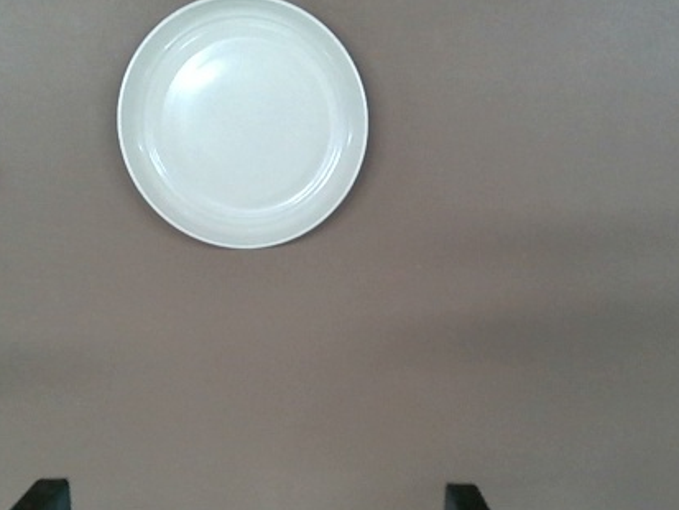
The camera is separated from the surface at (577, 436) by 60.7 centimetres.
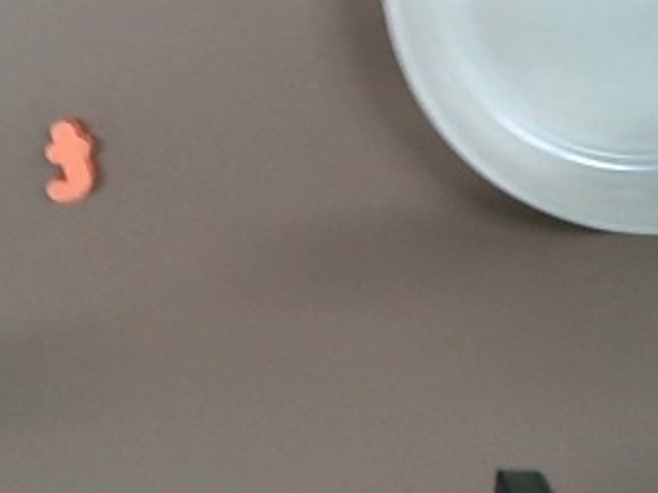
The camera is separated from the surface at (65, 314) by 38.5 centimetres.
